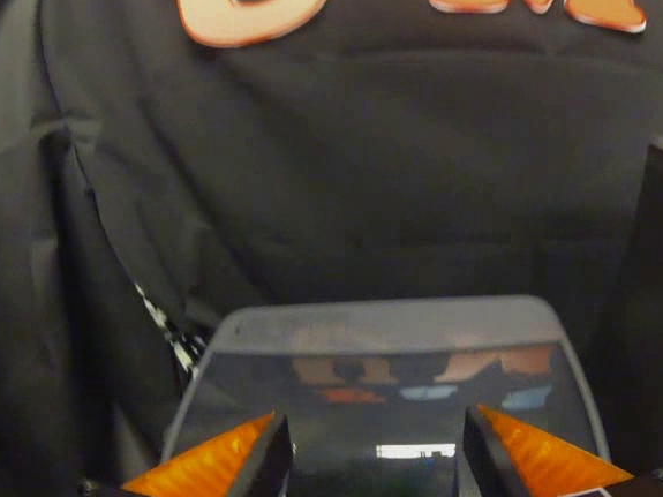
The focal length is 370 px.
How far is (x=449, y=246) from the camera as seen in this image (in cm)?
69.6

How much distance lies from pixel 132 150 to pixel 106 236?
21.6 centimetres

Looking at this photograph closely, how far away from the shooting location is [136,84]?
0.62 meters

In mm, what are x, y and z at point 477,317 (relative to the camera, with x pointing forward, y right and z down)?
(366, 154, 84)

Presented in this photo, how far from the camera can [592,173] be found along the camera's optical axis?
1.782ft

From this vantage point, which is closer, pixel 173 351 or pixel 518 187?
pixel 518 187

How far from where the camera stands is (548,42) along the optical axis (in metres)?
0.43

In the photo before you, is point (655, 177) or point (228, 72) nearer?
point (655, 177)

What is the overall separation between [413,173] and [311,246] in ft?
0.89

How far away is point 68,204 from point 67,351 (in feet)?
1.12

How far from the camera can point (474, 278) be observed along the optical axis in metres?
0.72

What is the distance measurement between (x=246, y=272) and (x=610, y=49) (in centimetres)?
92.7

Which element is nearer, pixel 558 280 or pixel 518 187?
pixel 518 187

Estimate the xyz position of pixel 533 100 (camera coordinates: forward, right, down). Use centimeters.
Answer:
(50.2, 32.4, -28.7)

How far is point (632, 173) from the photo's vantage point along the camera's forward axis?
517mm

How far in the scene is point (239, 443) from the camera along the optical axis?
11.7 cm

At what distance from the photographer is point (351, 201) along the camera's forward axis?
2.262 ft

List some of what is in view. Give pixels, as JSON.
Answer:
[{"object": "top-loading washing machine", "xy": [382, 324]}]
